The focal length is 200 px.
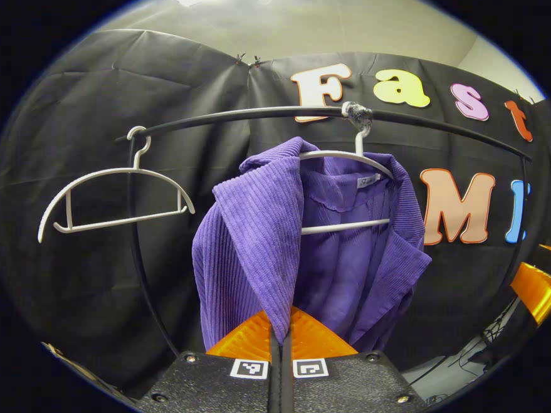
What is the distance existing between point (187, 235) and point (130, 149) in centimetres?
47.5

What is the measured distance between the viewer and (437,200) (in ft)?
1.601

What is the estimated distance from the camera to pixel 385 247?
264mm

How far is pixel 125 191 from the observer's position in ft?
1.509

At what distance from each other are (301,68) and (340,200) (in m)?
1.052

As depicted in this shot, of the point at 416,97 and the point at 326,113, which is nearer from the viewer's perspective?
the point at 326,113

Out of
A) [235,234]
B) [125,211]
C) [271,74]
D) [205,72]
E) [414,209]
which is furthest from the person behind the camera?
[271,74]

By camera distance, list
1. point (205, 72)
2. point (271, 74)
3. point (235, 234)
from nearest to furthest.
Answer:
point (235, 234)
point (205, 72)
point (271, 74)

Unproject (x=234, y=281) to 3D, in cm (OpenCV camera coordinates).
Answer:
(-3.1, 6.2, 13.6)

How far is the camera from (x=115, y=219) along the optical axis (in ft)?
1.412

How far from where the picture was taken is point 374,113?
23.3cm

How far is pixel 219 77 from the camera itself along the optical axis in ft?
2.712

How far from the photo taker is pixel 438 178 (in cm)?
48.7

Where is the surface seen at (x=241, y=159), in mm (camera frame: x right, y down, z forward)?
(-167, -263, 954)

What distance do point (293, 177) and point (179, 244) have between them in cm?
65.3

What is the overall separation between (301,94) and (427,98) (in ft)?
1.935

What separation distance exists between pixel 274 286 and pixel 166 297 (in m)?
0.718

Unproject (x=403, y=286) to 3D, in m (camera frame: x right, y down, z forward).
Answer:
(0.183, 0.129, 0.224)

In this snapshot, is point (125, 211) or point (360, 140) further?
point (125, 211)

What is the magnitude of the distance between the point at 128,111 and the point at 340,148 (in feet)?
2.556

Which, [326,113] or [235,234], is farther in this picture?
[326,113]

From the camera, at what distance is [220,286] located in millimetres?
129

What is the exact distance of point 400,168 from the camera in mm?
247
